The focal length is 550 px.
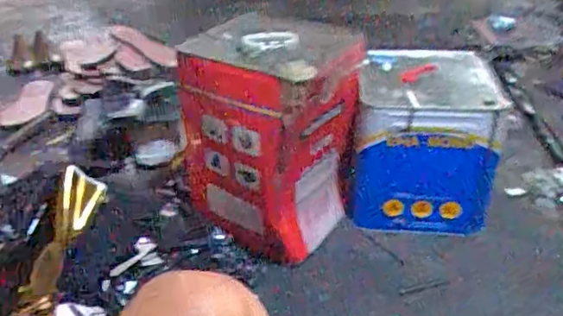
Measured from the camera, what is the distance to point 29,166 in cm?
123.9

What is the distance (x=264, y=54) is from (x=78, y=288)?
489 mm

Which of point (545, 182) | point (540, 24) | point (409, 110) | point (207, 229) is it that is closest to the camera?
point (409, 110)

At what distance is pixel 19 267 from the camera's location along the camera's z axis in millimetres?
858

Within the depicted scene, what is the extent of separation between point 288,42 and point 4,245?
563 millimetres

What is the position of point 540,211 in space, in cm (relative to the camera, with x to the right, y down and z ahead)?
(48.9, 10.0, 104.3)

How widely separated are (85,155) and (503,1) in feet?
5.154

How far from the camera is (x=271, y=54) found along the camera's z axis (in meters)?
0.929

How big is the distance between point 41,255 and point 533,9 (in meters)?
1.867

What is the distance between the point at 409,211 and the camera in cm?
97.4

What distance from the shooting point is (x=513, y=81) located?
1.412 m

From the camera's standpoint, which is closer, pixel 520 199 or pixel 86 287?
pixel 86 287

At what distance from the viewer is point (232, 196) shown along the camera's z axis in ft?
3.118

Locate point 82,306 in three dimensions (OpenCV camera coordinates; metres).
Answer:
(-0.320, 0.238, 0.885)

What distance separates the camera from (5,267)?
0.850 m

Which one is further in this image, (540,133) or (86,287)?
(540,133)

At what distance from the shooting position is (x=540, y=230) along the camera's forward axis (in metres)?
1.001

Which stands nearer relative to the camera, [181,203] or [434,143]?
[434,143]

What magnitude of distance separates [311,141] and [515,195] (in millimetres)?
435

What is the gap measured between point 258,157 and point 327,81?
165mm

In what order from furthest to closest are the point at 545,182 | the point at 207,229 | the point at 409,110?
the point at 545,182 → the point at 207,229 → the point at 409,110

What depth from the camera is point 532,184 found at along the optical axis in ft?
3.598

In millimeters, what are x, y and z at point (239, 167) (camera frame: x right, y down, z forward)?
(-71, 17, 934)
